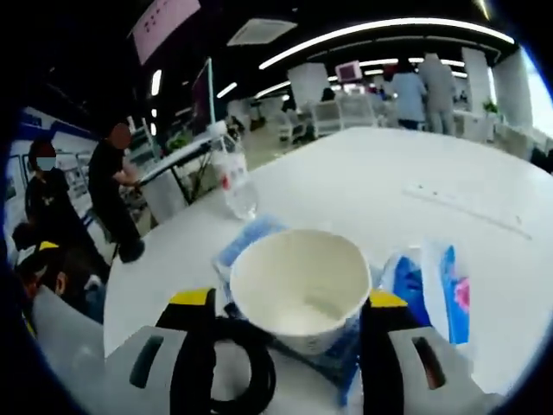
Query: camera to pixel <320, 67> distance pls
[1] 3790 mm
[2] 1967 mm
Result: 1
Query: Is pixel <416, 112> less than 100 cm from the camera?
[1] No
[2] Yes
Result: 1
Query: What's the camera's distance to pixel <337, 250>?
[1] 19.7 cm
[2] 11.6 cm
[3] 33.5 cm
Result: 2
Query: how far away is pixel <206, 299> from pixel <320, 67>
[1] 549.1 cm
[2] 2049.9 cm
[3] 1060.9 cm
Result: 1
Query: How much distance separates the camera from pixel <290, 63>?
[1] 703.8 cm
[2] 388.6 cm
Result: 2
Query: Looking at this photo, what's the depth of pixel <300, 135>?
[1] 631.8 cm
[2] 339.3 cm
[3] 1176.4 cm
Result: 2
